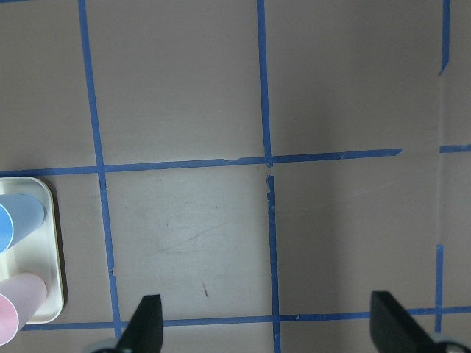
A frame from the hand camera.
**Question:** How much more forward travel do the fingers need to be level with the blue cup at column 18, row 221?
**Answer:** 0.265 meters

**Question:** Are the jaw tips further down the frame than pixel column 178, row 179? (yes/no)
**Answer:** Yes

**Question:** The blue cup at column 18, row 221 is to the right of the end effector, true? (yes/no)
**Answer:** No

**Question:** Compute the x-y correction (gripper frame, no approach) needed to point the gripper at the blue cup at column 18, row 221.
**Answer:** Left 0.290 meters, down 0.028 meters

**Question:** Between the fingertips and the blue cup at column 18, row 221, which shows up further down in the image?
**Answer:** The fingertips

